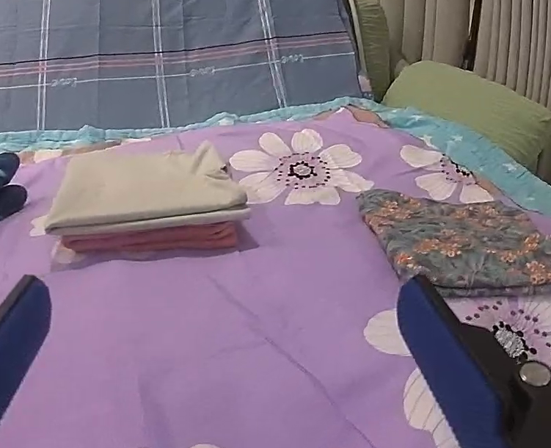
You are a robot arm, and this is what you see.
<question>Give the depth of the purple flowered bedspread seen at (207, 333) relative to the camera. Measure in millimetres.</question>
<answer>384 millimetres.</answer>
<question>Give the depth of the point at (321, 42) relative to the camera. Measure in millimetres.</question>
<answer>1219 millimetres.</answer>
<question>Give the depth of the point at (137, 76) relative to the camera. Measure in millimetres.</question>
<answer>1073 millimetres.</answer>
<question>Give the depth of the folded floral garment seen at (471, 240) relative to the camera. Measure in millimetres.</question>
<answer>483 millimetres.</answer>
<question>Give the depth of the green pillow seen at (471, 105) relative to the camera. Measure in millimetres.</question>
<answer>999 millimetres.</answer>
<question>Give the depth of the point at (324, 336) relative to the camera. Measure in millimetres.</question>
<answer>372 millimetres.</answer>
